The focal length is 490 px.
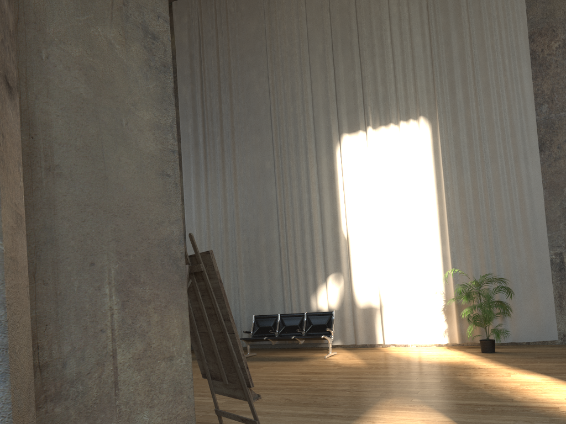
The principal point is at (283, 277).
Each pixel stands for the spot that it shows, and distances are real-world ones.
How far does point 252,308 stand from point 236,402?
5.44 meters

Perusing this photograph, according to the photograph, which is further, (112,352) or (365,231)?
(365,231)

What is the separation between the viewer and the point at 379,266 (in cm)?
965

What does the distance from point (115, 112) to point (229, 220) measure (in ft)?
29.3

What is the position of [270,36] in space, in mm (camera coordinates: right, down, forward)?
(-278, -5404, 10859)

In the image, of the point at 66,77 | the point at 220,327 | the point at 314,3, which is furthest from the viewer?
the point at 314,3

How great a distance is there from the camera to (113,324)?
2361 millimetres

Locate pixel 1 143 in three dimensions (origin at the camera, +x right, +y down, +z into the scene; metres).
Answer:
(-0.67, -0.32, 1.16)

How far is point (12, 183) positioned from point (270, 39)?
10.8m

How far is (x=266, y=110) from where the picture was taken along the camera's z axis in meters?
10.9

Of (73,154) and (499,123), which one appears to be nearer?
(73,154)

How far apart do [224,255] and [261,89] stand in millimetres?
3865

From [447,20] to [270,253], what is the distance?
5.73 metres

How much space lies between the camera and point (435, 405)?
486 centimetres

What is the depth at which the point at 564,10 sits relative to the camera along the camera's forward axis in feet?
27.6

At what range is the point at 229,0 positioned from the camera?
37.1 feet

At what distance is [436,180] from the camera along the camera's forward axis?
9.24m

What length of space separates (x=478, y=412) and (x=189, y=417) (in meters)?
2.91

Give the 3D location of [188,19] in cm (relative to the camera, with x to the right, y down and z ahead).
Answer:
(-230, -633, 1187)

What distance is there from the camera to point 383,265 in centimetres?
969

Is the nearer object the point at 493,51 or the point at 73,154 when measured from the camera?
the point at 73,154

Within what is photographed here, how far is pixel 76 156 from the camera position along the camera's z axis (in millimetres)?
2245

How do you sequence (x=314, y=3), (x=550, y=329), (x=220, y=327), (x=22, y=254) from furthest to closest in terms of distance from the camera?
(x=314, y=3) → (x=550, y=329) → (x=220, y=327) → (x=22, y=254)
